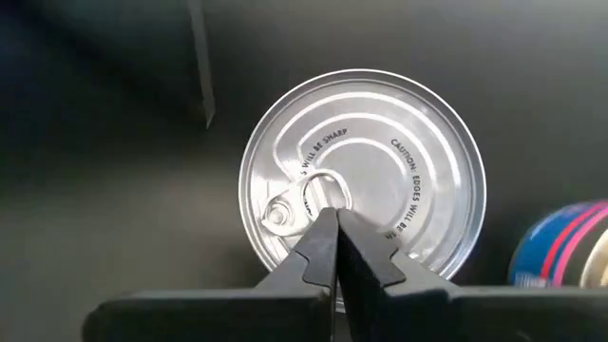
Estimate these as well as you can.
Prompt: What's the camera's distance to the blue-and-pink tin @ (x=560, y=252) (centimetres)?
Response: 10.3 cm.

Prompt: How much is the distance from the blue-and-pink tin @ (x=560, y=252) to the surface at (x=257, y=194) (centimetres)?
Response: 11.0 cm.

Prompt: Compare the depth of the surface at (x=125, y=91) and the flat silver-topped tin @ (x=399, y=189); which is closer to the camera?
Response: The flat silver-topped tin @ (x=399, y=189).

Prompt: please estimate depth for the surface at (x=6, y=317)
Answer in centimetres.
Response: 14.2 cm.

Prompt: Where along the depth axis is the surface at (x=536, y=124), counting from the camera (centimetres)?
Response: 13.5 cm.

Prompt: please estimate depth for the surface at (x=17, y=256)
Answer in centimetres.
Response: 14.5 cm.

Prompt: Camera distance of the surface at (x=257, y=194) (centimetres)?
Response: 12.8 cm.

